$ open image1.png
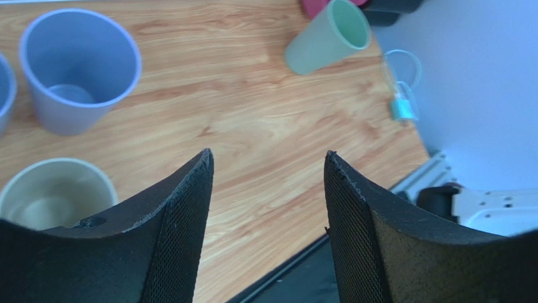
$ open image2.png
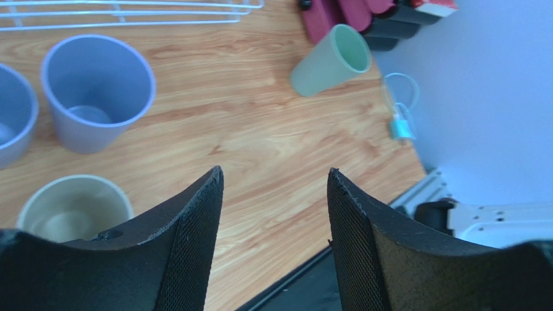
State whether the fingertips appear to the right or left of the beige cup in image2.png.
right

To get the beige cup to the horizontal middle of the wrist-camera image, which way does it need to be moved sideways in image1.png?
right

